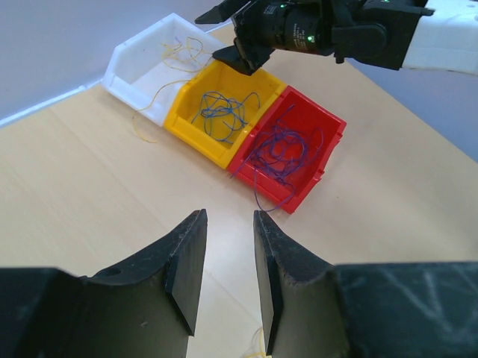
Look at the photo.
- which way to nudge the arm for the white bin at pixel column 137, row 72, left or right
- Left.
- How far sideways must you move the gripper to be aligned with the yellow bin at pixel column 184, row 122?
- Left: 3.1 in.
- How far forward until the jaws are level with the white bin at pixel column 137, row 72?
- 15.1 in.
- Tell me the distance from the viewpoint to the yellow bin at pixel column 184, row 122.
- 17.3 in.
